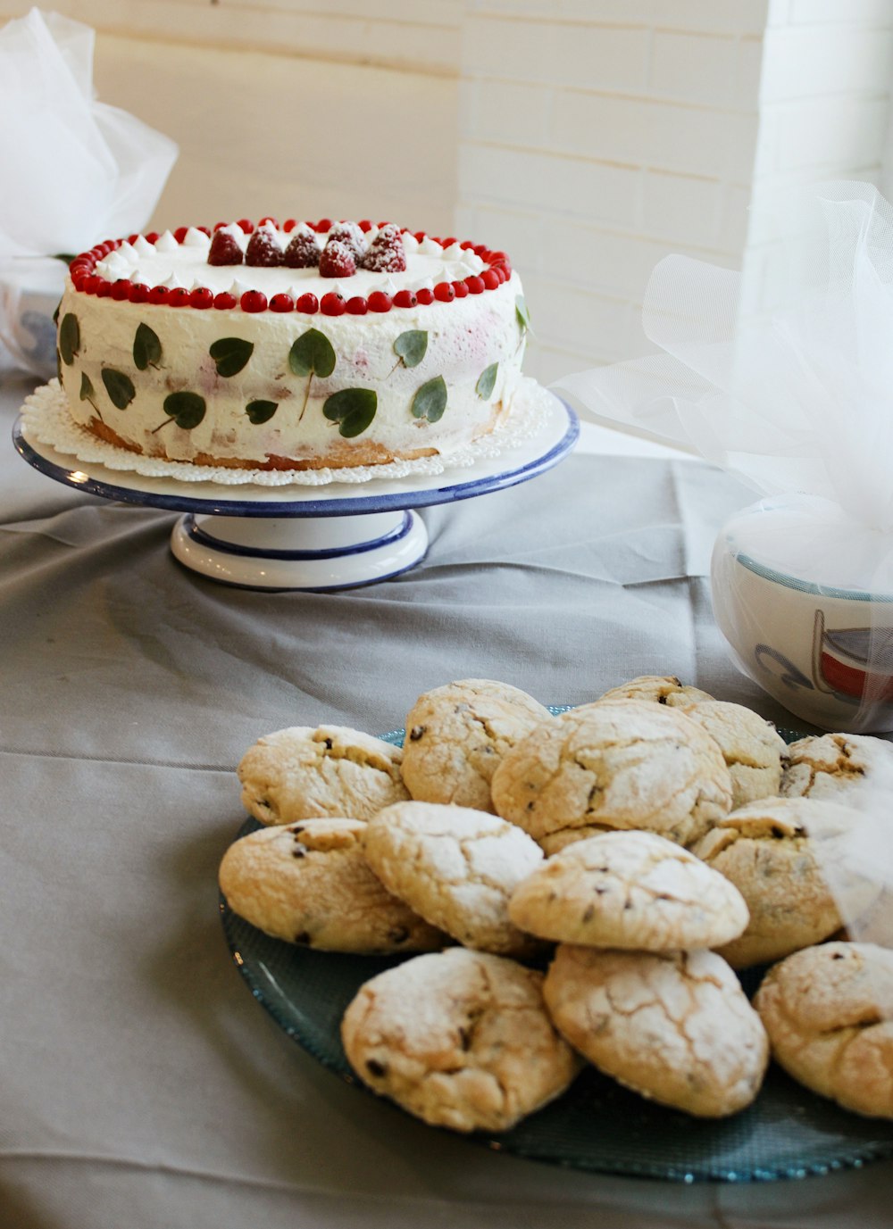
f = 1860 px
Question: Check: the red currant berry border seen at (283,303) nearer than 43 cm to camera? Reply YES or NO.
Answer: NO.

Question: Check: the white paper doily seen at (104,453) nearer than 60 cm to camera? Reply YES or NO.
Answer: NO.

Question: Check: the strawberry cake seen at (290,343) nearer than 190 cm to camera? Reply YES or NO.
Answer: YES.

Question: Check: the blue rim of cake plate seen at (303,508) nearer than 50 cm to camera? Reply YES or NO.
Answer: NO.

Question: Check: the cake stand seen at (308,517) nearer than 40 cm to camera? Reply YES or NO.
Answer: NO.

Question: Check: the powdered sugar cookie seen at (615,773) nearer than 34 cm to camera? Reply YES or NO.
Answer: NO.

